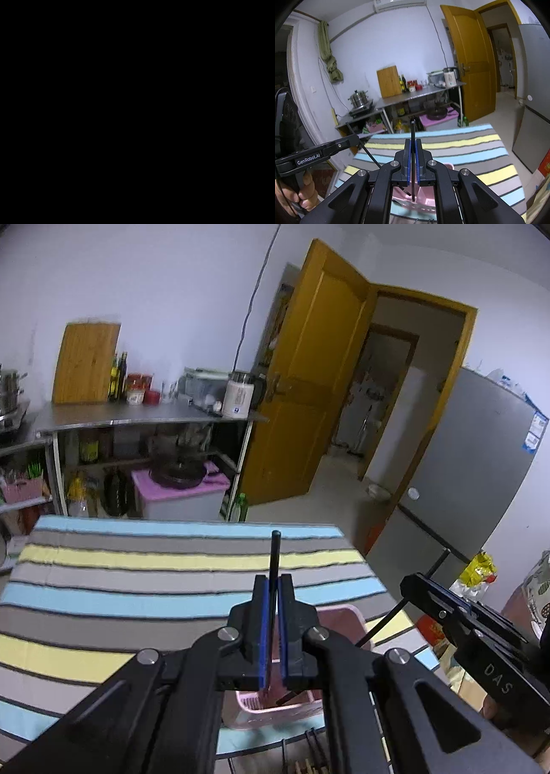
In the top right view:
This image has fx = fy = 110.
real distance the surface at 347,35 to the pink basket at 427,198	207.7 cm.
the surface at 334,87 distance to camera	129.6 cm.
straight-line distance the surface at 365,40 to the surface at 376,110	115.1 cm.
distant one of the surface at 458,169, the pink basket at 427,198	The surface at 458,169.
